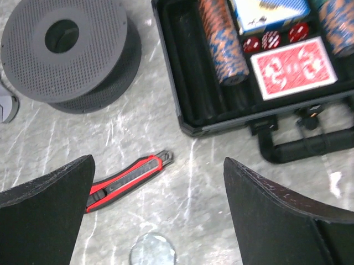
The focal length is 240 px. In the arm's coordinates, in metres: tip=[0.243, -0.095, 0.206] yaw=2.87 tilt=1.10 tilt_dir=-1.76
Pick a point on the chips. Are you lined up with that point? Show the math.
Chips: at (222, 41)
Going straight down, the gripper lands at: (185, 174)
Error right in the picture ≈ 0.054 m
Error up in the picture ≈ 0.172 m
Picture right, in the arm's axes = (cos(yaw), sin(yaw)) = (cos(2.87), sin(2.87)) = (-0.963, 0.268)
Picture up, in the arm's axes = (-sin(yaw), cos(yaw)) = (-0.268, -0.963)
Move = error right × picture right + error up × picture up = 0.054 × (-0.963, 0.268) + 0.172 × (-0.268, -0.963) = (-0.098, -0.151) m
Goal = tip + move = (0.243, -0.095) + (-0.098, -0.151) = (0.145, -0.246) m
Distance to move = √((-0.098)² + (-0.151)²) = 0.180 m
Lined up (within 0.02 m)? 0.180 ≥ 0.02, so no
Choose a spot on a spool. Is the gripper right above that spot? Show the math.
Spool: at (67, 50)
Going straight down, the gripper lands at: (185, 174)
Error right in the picture ≈ -0.172 m
Error up in the picture ≈ 0.182 m
Picture right, in the arm's axes = (cos(yaw), sin(yaw)) = (cos(2.87), sin(2.87)) = (-0.963, 0.268)
Picture up, in the arm's axes = (-sin(yaw), cos(yaw)) = (-0.268, -0.963)
Move = error right × picture right + error up × picture up = -0.172 × (-0.963, 0.268) + 0.182 × (-0.268, -0.963) = (0.117, -0.221) m
Goal = tip + move = (0.243, -0.095) + (0.117, -0.221) = (0.360, -0.316) m
Distance to move = √(0.117² + (-0.221)²) = 0.250 m
Lined up (within 0.02 m)? 0.250 ≥ 0.02, so no
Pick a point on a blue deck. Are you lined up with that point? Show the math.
Blue deck: at (266, 11)
Going straight down, the gripper lands at: (185, 174)
Error right in the picture ≈ 0.118 m
Error up in the picture ≈ 0.223 m
Picture right, in the arm's axes = (cos(yaw), sin(yaw)) = (cos(2.87), sin(2.87)) = (-0.963, 0.268)
Picture up, in the arm's axes = (-sin(yaw), cos(yaw)) = (-0.268, -0.963)
Move = error right × picture right + error up × picture up = 0.118 × (-0.963, 0.268) + 0.223 × (-0.268, -0.963) = (-0.173, -0.183) m
Goal = tip + move = (0.243, -0.095) + (-0.173, -0.183) = (0.070, -0.278) m
Distance to move = √((-0.173)² + (-0.183)²) = 0.252 m
Lined up (within 0.02 m)? 0.252 ≥ 0.02, so no
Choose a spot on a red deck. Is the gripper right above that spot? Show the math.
Red deck: at (292, 67)
Going straight down, the gripper lands at: (185, 174)
Error right in the picture ≈ 0.145 m
Error up in the picture ≈ 0.138 m
Picture right, in the arm's axes = (cos(yaw), sin(yaw)) = (cos(2.87), sin(2.87)) = (-0.963, 0.268)
Picture up, in the arm's axes = (-sin(yaw), cos(yaw)) = (-0.268, -0.963)
Move = error right × picture right + error up × picture up = 0.145 × (-0.963, 0.268) + 0.138 × (-0.268, -0.963) = (-0.177, -0.094) m
Goal = tip + move = (0.243, -0.095) + (-0.177, -0.094) = (0.066, -0.189) m
Distance to move = √((-0.177)² + (-0.094)²) = 0.200 m
Lined up (within 0.02 m)? 0.200 ≥ 0.02, so no
